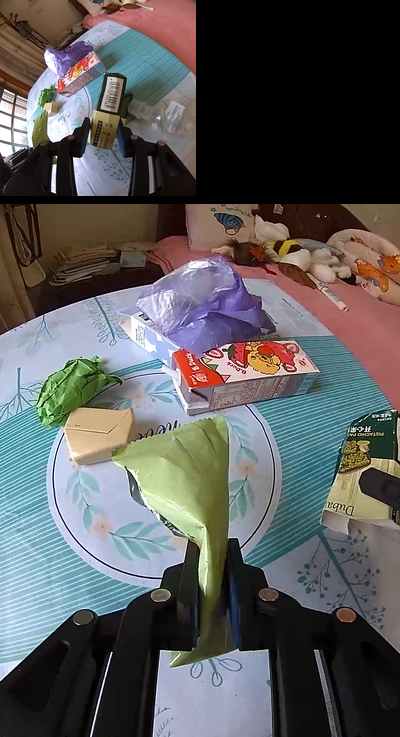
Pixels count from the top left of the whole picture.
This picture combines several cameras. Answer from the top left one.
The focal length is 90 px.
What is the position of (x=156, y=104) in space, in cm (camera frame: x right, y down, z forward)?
(10.3, 1.2, 14.2)

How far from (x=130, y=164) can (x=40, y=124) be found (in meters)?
0.18

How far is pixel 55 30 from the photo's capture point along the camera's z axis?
931 mm

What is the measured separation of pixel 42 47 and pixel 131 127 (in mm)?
1152

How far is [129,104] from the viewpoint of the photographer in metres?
0.15

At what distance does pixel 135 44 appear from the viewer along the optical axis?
206mm

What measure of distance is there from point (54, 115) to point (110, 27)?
1.285 feet

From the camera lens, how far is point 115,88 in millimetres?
104

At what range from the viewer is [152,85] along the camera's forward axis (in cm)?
15.5

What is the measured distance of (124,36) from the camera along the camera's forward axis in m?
0.24

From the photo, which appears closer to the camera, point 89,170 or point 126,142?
point 126,142

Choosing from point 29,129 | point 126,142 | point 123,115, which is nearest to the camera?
point 126,142

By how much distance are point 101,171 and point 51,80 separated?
1.256 feet

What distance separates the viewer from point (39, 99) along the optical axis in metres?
0.28

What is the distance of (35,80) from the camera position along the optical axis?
0.83 metres

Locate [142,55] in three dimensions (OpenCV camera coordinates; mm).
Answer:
(105, -102, 186)
